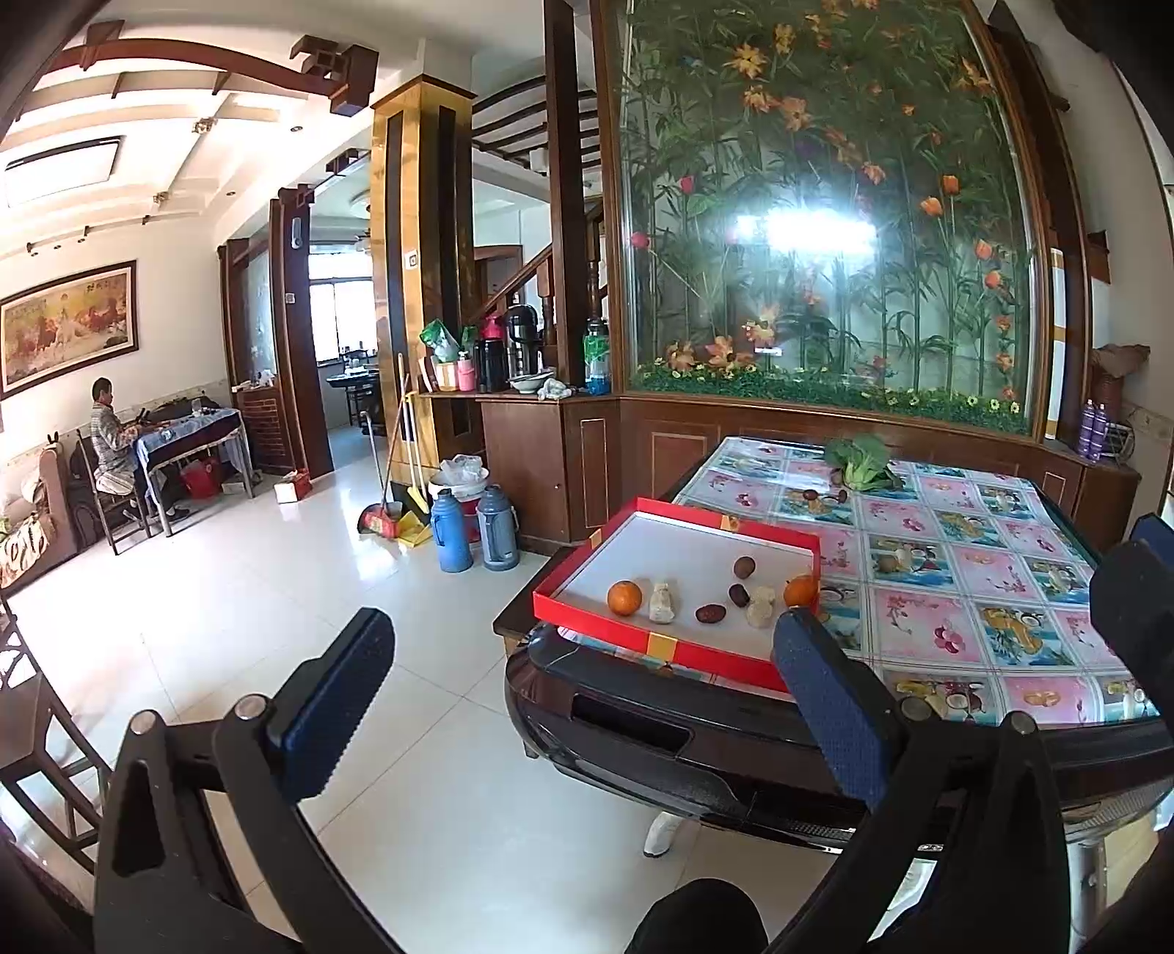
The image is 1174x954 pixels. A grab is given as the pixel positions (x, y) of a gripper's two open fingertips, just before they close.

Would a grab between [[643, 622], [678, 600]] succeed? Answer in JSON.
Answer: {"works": true}

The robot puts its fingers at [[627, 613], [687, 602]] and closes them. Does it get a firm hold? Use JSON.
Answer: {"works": false, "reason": "blocked"}

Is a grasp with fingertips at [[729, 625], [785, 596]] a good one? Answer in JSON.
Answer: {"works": false, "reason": "blocked"}

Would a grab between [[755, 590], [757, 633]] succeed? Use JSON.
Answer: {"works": true}

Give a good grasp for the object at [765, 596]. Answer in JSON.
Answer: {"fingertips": [[722, 594], [779, 609]]}

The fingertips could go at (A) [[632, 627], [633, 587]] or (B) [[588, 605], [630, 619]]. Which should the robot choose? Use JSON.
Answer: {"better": "A", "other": "slips"}

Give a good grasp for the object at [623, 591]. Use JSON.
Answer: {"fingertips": [[602, 600], [640, 616]]}

